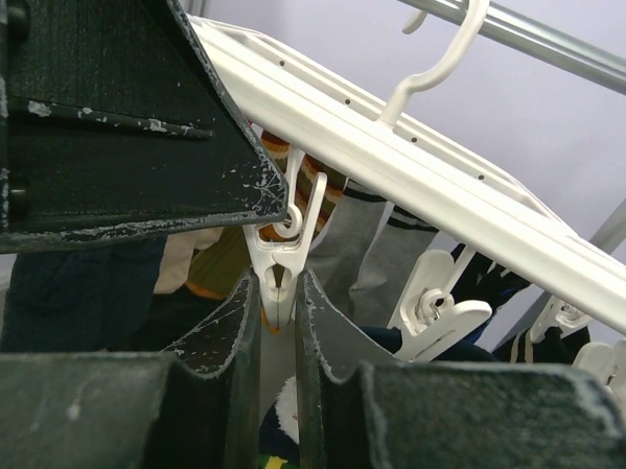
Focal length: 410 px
From the wrist camera view, is the metal rail located at (542,39) on the gripper's left side?
No.

how far forward must the claw go to be level with the metal rail located at (542,39)
(in millimeters) A rough figure will do. Just the number.
184

Sideways move to line up with the white clip located at (271,255), please. (in millimeters) A rough figure will do. Just the number. Positive means right.
-3

depth of the white clip located at (271,255)
(in millimeters) A rough figure will do. Just the number.
137

